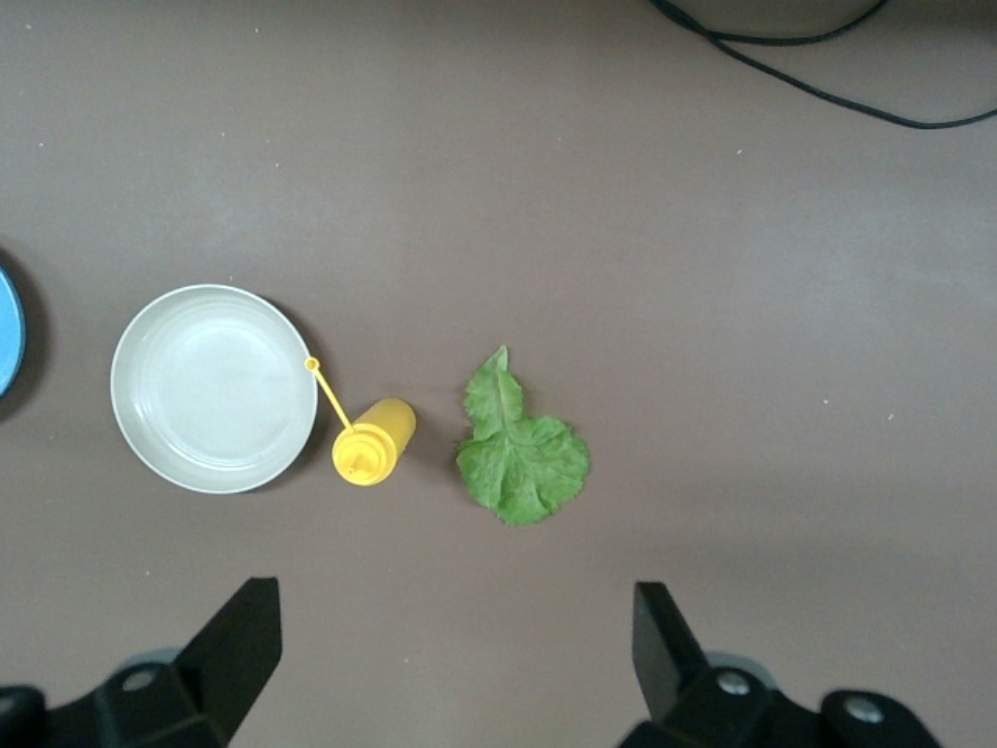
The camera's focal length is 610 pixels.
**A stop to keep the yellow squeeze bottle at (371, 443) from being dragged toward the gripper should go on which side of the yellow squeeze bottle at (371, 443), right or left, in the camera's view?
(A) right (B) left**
A

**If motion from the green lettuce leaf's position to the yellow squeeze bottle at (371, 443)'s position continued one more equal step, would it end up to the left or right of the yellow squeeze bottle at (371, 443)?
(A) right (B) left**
B

